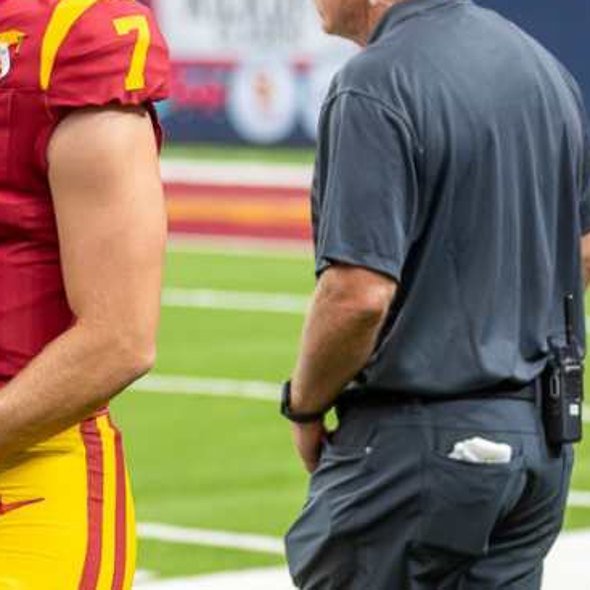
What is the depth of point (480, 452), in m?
7.844
